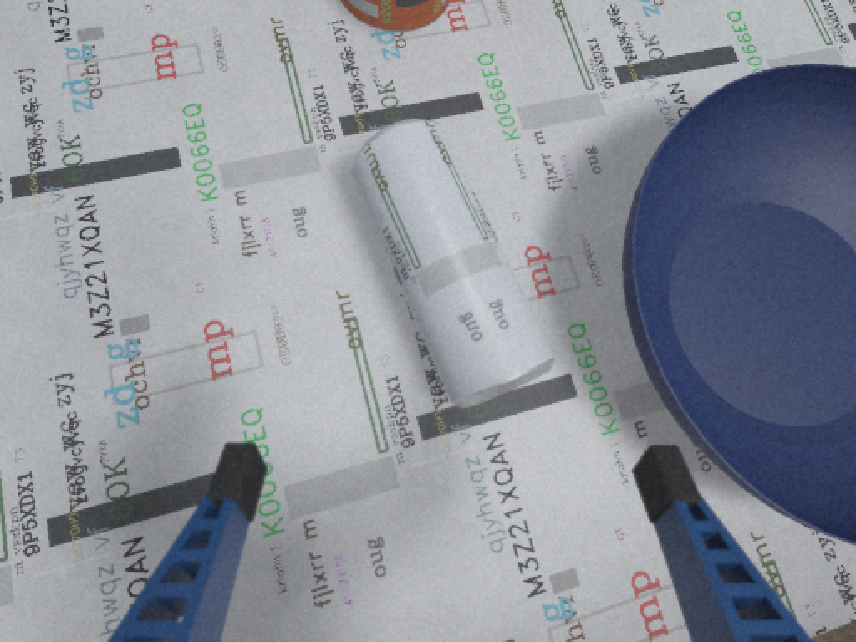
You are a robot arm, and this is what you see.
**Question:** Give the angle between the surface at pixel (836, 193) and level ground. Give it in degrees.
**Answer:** 31

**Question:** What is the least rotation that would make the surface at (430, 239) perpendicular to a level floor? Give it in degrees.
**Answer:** 69

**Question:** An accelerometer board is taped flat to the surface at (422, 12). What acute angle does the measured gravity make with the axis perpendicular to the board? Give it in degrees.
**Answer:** 90

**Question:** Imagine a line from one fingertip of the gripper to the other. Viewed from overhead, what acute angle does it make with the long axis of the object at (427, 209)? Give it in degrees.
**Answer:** 66

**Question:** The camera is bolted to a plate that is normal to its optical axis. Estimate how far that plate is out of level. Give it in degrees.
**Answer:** 13

